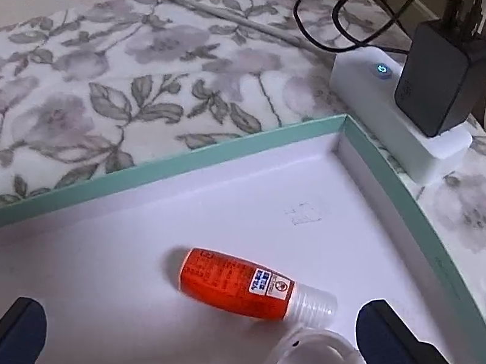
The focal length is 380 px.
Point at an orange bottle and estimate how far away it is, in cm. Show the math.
Location: (236, 285)
Edges: (180, 268), (333, 315)
Span in the image = sqrt((333 - 180)^2 + (315 - 268)^2) = 160 px
Real span ≈ 7.4 cm
Distance = focal length * real span / span in the image = 380 * 7.4 / 160 = 17.6 cm
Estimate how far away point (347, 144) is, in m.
0.221
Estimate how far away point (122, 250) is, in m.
0.203
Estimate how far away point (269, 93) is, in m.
0.272
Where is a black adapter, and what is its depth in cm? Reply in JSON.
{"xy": [446, 74], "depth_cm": 16.9}
